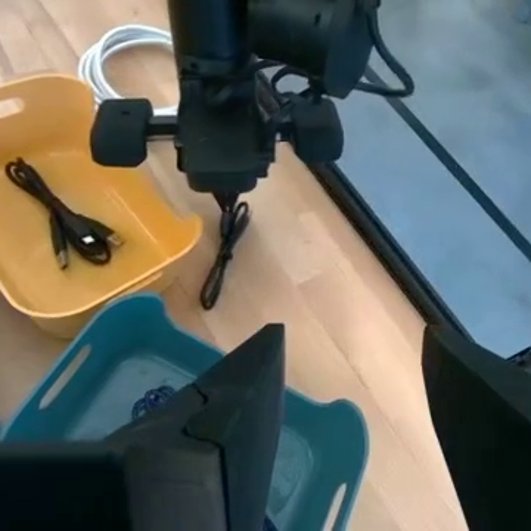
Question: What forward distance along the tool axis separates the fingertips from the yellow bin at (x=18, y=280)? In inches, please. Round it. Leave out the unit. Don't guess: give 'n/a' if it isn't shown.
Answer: 10

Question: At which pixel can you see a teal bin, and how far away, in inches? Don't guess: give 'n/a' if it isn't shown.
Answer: (x=96, y=387), 14 inches

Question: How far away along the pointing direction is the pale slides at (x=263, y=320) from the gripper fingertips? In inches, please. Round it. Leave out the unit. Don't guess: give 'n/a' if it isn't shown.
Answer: n/a

